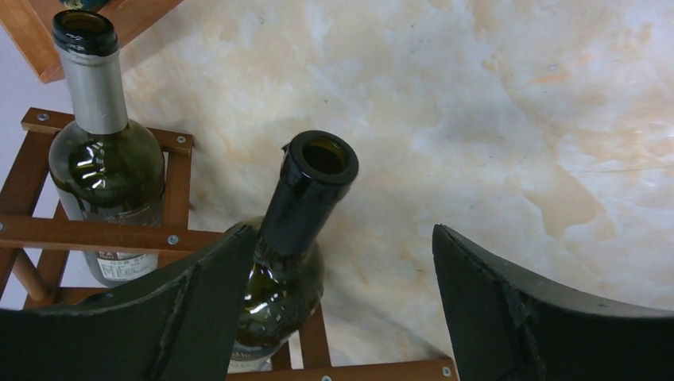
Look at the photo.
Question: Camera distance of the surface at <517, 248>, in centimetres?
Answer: The camera sees the surface at <517, 248> at a depth of 19.8 cm.

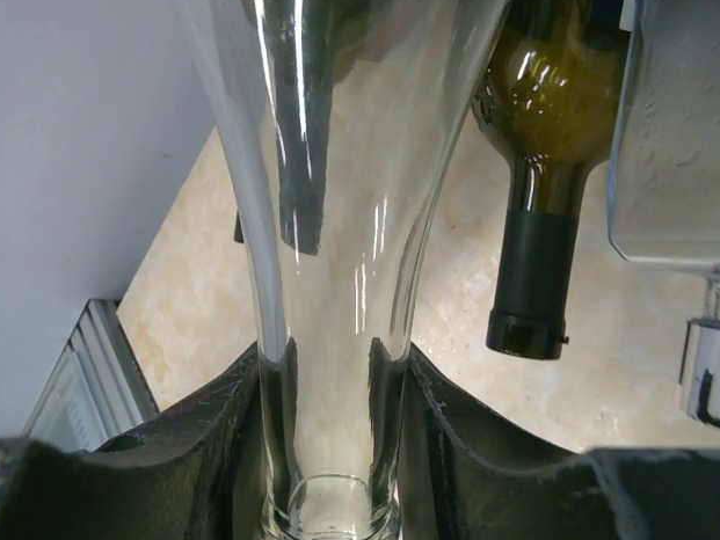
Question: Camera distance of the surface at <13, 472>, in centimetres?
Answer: The camera sees the surface at <13, 472> at a depth of 3.2 cm.

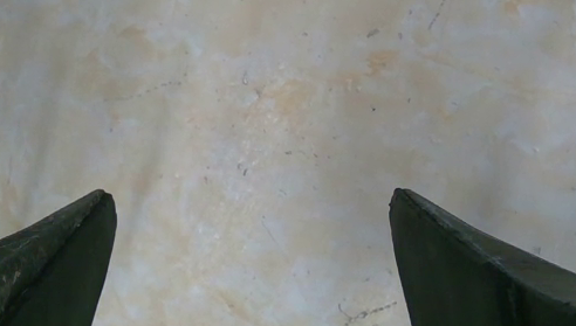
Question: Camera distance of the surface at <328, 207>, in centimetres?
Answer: The camera sees the surface at <328, 207> at a depth of 24.9 cm.

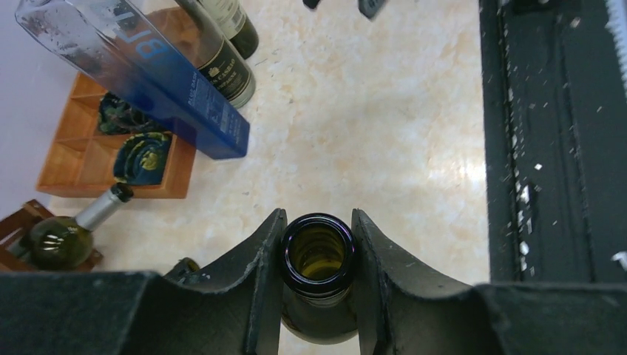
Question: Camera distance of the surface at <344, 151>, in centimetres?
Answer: The camera sees the surface at <344, 151> at a depth of 43.5 cm.

